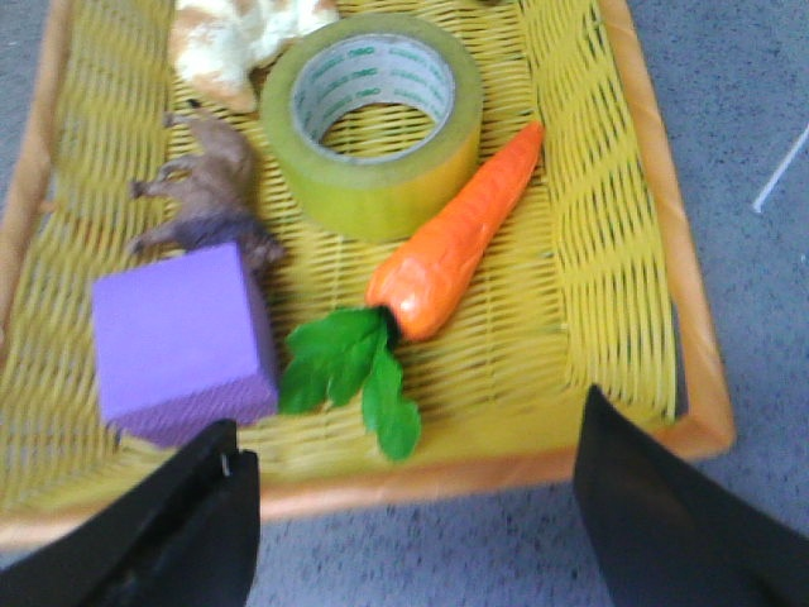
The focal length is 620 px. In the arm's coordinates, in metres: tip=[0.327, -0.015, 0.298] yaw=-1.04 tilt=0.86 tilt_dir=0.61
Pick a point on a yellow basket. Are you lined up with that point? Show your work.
Yellow basket: pixel (585, 277)
Going straight down, the gripper lands at: (453, 556)
Gap right in the image ~ 0.069 m
Gap up in the image ~ 0.116 m
Image right, in the arm's axes = (cos(yaw), sin(yaw)) = (cos(-1.04), sin(-1.04)) = (0.506, -0.862)
Image up, in the arm's axes = (-sin(yaw), cos(yaw)) = (0.862, 0.506)
Move = gap right * image right + gap up * image up = 0.069 * (0.506, -0.862) + 0.116 * (0.862, 0.506) = (0.135, -0.001) m
Target = tip + move = (0.327, -0.015) + (0.135, -0.001) = (0.462, -0.016) m
Distance to move = sqrt(0.135**2 + (-0.001)**2) = 0.135 m
Lined up (within 0.02 m)? 0.135 >= 0.02, so no
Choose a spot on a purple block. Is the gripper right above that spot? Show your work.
Purple block: pixel (183, 338)
Going straight down, the gripper lands at: (453, 556)
Gap right in the image ~ -0.099 m
Gap up in the image ~ 0.073 m
Image right, in the arm's axes = (cos(yaw), sin(yaw)) = (cos(-1.04), sin(-1.04)) = (0.506, -0.862)
Image up, in the arm's axes = (-sin(yaw), cos(yaw)) = (0.862, 0.506)
Move = gap right * image right + gap up * image up = -0.099 * (0.506, -0.862) + 0.073 * (0.862, 0.506) = (0.013, 0.122) m
Target = tip + move = (0.327, -0.015) + (0.013, 0.122) = (0.340, 0.107) m
Distance to move = sqrt(0.013**2 + 0.122**2) = 0.123 m
Lined up (within 0.02 m)? 0.123 >= 0.02, so no
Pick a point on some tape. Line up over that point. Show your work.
Tape: pixel (363, 60)
Going straight down, the gripper lands at: (453, 556)
Gap right in the image ~ -0.035 m
Gap up in the image ~ 0.244 m
Image right, in the arm's axes = (cos(yaw), sin(yaw)) = (cos(-1.04), sin(-1.04)) = (0.506, -0.862)
Image up, in the arm's axes = (-sin(yaw), cos(yaw)) = (0.862, 0.506)
Move = gap right * image right + gap up * image up = -0.035 * (0.506, -0.862) + 0.244 * (0.862, 0.506) = (0.193, 0.154) m
Target = tip + move = (0.327, -0.015) + (0.193, 0.154) = (0.520, 0.139) m
Distance to move = sqrt(0.193**2 + 0.154**2) = 0.247 m
Lined up before moving (within 0.02 m)? 0.247 >= 0.02, so no
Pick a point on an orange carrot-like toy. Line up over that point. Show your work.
Orange carrot-like toy: pixel (341, 350)
Going straight down, the gripper lands at: (453, 556)
Gap right in the image ~ -0.045 m
Gap up in the image ~ 0.082 m
Image right, in the arm's axes = (cos(yaw), sin(yaw)) = (cos(-1.04), sin(-1.04)) = (0.506, -0.862)
Image up, in the arm's axes = (-sin(yaw), cos(yaw)) = (0.862, 0.506)
Move = gap right * image right + gap up * image up = -0.045 * (0.506, -0.862) + 0.082 * (0.862, 0.506) = (0.048, 0.080) m
Target = tip + move = (0.327, -0.015) + (0.048, 0.080) = (0.375, 0.065) m
Distance to move = sqrt(0.048**2 + 0.080**2) = 0.093 m
Lined up before moving (within 0.02 m)? 0.093 >= 0.02, so no
